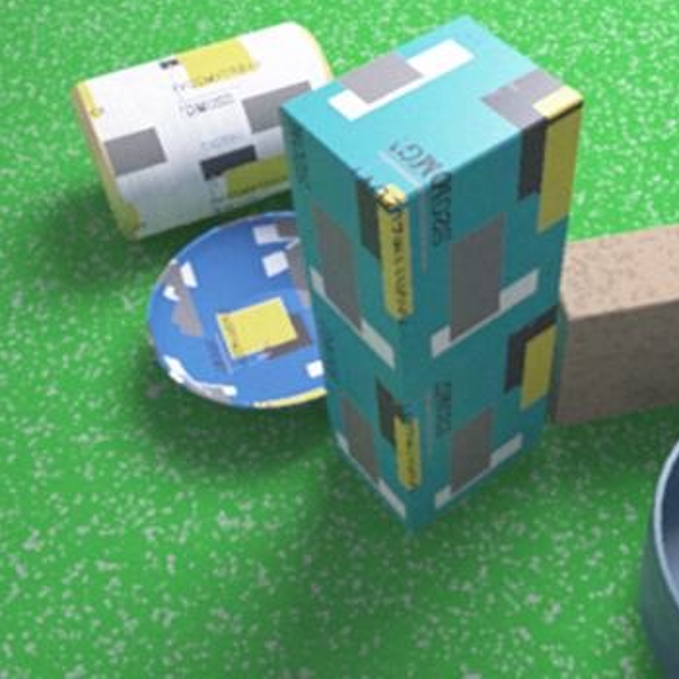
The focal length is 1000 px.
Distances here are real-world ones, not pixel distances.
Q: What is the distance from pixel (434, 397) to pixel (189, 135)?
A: 185 millimetres
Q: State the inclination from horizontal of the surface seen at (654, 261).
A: 0 deg
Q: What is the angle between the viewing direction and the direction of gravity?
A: 38 deg
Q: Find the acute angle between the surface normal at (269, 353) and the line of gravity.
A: 0 deg
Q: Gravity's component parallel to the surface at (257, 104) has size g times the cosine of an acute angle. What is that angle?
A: 48 deg
